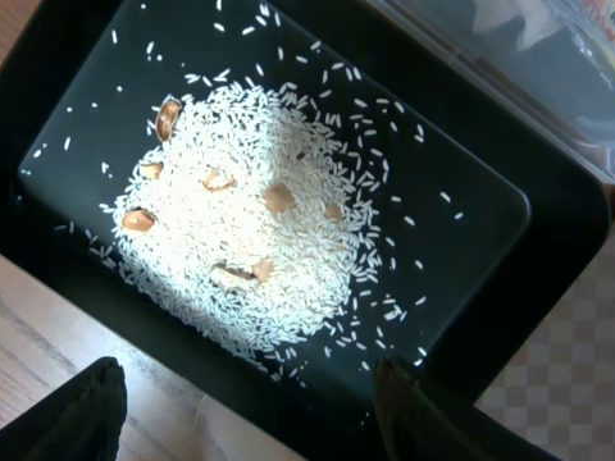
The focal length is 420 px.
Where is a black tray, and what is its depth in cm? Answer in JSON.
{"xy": [506, 255], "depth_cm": 23.1}
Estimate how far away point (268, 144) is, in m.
0.225
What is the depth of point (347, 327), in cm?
23.7
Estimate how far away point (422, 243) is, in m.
0.231
